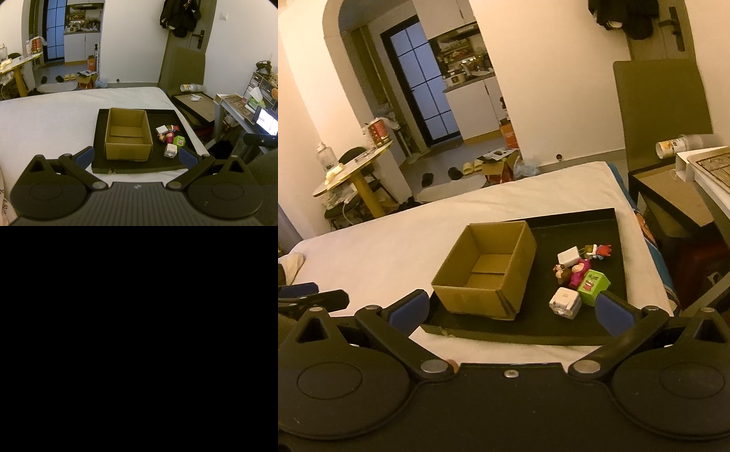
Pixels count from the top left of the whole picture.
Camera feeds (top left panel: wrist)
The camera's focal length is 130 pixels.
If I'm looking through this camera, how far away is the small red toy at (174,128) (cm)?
About 59.4 centimeters.

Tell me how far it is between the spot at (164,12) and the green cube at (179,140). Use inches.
I'd say 55.0 inches.

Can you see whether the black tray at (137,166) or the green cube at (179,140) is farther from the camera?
Looks like the green cube.

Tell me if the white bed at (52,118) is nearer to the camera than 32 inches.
yep

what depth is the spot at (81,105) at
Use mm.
About 673 millimeters.

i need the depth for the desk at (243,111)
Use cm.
It's roughly 42.6 centimeters from the lens.

